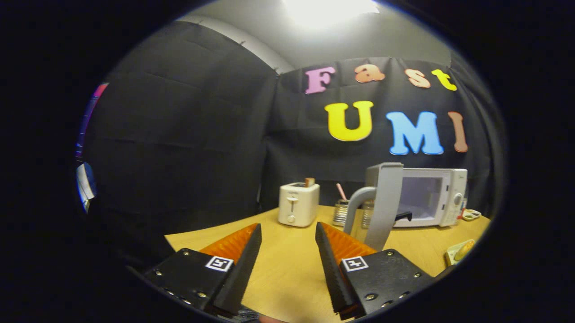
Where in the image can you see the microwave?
(431,197)

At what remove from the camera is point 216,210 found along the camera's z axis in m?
0.65

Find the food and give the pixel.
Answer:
(463, 251)

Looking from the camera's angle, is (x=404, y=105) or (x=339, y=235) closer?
(x=339, y=235)

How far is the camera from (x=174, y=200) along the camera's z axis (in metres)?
0.46

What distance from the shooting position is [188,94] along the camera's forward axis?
471mm

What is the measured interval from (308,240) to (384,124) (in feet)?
2.43

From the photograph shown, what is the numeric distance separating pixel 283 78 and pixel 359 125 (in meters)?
0.83

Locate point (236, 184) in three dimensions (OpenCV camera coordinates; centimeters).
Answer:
(-30.3, 10.7, 76.6)

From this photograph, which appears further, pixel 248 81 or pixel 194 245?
pixel 248 81

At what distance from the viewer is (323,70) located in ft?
2.93

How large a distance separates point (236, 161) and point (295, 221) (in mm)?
502

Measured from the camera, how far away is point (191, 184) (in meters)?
0.54

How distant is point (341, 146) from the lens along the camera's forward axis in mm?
772

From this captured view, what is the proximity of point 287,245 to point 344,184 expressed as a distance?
52.8cm

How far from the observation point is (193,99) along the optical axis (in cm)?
50.1

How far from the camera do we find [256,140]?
2.927ft

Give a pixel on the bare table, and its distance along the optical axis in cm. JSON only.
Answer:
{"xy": [287, 273], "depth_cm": 21.4}

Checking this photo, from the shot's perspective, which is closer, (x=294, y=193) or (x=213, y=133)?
(x=294, y=193)

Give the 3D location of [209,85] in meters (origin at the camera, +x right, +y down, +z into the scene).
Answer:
(-0.423, -0.485, 0.551)
